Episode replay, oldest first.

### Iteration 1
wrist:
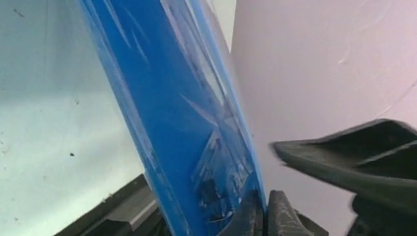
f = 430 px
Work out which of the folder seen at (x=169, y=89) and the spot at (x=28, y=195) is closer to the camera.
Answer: folder seen at (x=169, y=89)

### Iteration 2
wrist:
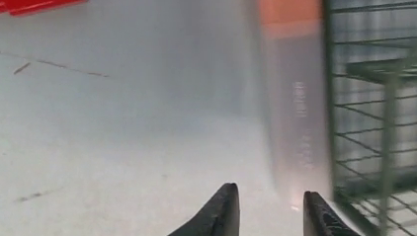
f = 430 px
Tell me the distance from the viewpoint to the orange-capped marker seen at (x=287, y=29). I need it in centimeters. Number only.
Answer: 16.1

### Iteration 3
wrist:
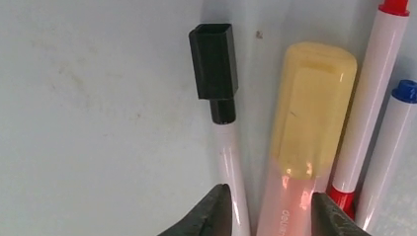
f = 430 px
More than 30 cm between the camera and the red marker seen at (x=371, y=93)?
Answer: No.
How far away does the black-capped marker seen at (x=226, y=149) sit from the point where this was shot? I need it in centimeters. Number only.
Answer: 16.2
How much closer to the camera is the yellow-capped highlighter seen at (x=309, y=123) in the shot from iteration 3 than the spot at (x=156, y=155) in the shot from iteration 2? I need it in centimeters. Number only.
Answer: 3.1
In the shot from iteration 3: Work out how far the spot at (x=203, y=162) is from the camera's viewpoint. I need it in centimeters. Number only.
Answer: 17.5
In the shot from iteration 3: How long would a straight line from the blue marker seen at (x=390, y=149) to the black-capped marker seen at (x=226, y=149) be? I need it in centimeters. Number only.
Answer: 6.1
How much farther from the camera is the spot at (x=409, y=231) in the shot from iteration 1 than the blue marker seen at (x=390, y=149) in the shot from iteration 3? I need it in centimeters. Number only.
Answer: 6.4
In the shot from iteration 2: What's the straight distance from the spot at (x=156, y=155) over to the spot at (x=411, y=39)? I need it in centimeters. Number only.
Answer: 11.9
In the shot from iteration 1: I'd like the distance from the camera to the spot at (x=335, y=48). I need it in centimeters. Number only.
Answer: 63.8
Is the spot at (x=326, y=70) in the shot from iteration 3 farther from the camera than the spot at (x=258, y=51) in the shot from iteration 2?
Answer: No.
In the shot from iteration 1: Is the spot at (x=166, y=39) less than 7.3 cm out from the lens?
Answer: No.
